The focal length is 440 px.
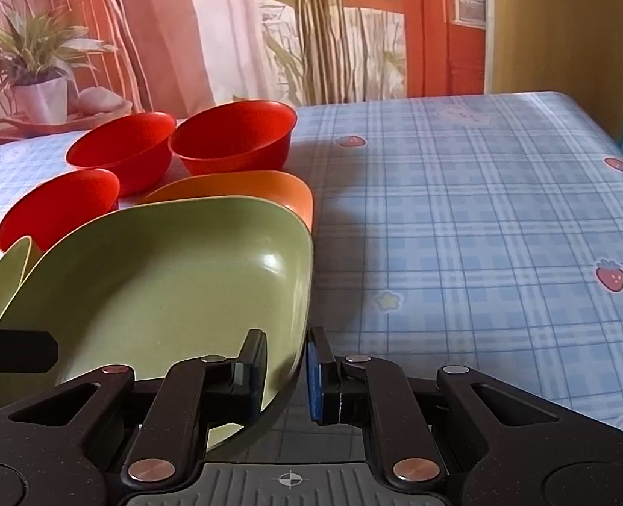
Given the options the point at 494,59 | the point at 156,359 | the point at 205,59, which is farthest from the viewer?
the point at 205,59

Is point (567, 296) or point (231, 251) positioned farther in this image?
point (567, 296)

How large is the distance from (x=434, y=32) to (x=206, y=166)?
1.241 ft

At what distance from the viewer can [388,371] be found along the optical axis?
9.1 cm

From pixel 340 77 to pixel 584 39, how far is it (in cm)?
37.6

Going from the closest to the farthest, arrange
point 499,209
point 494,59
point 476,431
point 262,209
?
point 476,431
point 262,209
point 499,209
point 494,59

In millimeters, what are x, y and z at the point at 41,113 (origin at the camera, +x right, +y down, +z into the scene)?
(-515, -265, 729)

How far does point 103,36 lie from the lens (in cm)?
61.5

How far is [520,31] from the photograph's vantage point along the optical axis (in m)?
0.525

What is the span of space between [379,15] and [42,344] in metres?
0.561

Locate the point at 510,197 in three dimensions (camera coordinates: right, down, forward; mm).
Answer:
(173, -47, 364)

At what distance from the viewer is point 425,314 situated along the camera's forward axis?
28.6cm

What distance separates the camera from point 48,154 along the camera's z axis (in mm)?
571

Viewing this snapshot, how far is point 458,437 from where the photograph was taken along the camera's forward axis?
2.91 inches

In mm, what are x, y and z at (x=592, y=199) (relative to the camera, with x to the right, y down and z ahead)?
(254, -45, 349)

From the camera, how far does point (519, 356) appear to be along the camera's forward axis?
251mm

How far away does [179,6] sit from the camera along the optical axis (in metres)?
0.573

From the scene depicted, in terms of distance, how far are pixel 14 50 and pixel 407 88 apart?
699 mm

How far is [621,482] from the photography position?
4.8 centimetres

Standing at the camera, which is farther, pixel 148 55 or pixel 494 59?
pixel 148 55

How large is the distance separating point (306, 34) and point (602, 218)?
0.450m

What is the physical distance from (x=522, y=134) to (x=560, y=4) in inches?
9.81
